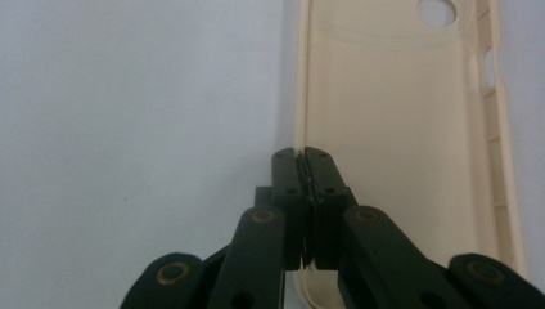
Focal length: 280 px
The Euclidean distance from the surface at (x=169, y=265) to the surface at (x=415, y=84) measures 109 millimeters.
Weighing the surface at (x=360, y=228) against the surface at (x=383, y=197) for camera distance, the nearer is the surface at (x=360, y=228).
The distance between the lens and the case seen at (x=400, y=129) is 107 millimeters.
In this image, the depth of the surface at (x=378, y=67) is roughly 113 millimeters.
